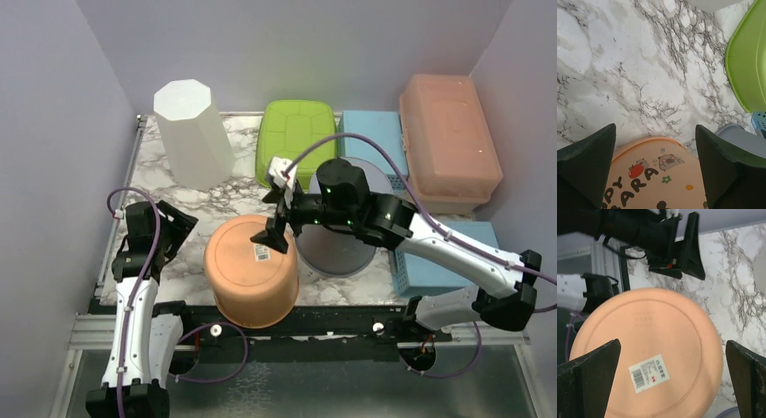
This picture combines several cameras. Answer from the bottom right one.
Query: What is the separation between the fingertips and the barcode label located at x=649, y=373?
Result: about 8.5 cm
